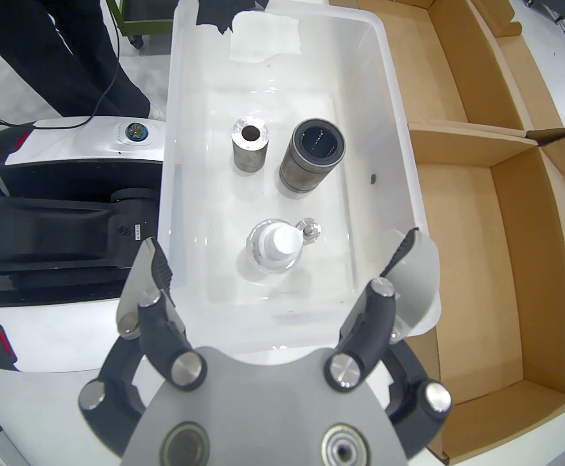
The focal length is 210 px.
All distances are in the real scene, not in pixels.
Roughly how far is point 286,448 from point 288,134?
283 millimetres

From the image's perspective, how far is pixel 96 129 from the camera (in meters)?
0.472

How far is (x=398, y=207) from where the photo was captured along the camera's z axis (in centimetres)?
17.7

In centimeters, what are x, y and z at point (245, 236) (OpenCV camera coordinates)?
(-3.5, 1.1, 24.2)

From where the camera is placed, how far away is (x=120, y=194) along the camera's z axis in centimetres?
55.6

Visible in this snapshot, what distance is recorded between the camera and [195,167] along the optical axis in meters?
0.249

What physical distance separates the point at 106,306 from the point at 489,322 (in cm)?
63.9

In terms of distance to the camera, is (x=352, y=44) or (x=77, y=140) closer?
(x=352, y=44)

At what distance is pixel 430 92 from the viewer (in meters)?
0.309

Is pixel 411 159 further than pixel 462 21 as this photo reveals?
No

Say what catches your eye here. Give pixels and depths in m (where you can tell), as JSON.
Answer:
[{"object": "small fitting", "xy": [308, 230], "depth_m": 0.198}, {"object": "bearing", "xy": [312, 154]}, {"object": "sleeve", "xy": [249, 143], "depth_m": 0.208}]

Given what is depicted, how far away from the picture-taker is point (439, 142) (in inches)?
9.18

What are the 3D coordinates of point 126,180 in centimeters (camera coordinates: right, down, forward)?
(-38.1, -11.9, 53.2)

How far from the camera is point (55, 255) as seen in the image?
460 mm

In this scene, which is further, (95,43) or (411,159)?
(95,43)

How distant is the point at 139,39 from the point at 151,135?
0.856m

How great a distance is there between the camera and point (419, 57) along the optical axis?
12.63 inches

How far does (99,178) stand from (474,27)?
802 millimetres
